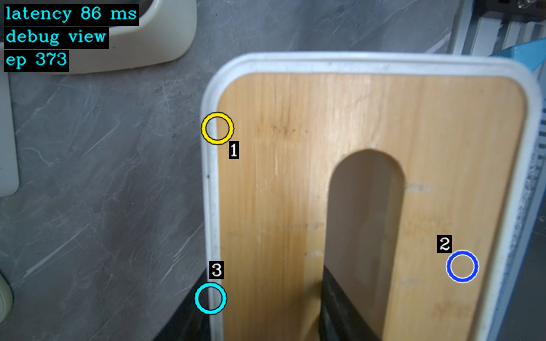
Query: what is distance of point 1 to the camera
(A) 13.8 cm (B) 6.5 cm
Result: B
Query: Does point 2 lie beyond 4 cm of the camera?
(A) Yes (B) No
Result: A
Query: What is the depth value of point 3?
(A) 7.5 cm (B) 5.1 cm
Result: A
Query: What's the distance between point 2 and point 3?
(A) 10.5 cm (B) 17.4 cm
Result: A
